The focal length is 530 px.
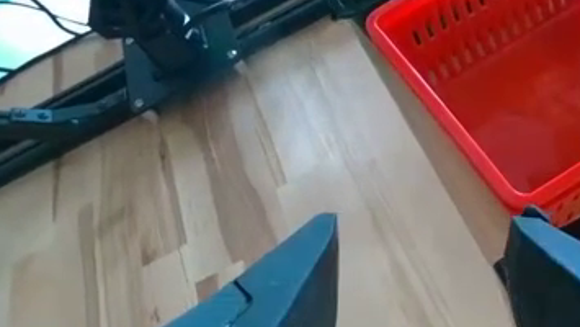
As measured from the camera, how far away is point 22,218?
1.917ft

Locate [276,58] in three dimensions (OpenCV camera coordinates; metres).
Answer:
(-0.012, -0.111, 0.560)

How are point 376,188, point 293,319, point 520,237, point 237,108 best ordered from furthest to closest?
point 237,108, point 376,188, point 520,237, point 293,319

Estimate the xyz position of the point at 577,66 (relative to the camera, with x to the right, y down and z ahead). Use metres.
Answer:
(0.138, -0.047, 0.235)

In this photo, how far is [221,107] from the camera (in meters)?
0.554

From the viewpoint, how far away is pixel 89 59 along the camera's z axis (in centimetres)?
69.2

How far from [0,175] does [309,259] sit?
0.621m

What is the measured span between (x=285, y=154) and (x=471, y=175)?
0.266m

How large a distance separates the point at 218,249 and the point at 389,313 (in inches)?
6.36

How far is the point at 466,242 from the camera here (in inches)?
14.73

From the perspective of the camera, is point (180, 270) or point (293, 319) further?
point (180, 270)

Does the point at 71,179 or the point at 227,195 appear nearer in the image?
the point at 227,195

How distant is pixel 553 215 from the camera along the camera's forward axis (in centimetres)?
16.7

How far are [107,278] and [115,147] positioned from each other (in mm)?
148

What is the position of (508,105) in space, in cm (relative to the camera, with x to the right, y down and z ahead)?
(10.4, -2.8, 23.9)

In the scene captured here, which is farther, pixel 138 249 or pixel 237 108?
pixel 237 108

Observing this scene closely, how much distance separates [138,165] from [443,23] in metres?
0.394

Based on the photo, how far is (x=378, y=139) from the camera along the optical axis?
455 millimetres

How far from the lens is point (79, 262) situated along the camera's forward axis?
51.9cm

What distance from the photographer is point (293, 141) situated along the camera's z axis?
49.2 centimetres

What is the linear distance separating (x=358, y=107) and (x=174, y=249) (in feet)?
0.670

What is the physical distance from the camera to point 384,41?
0.701 ft

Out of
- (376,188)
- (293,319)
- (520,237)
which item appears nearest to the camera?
(293,319)
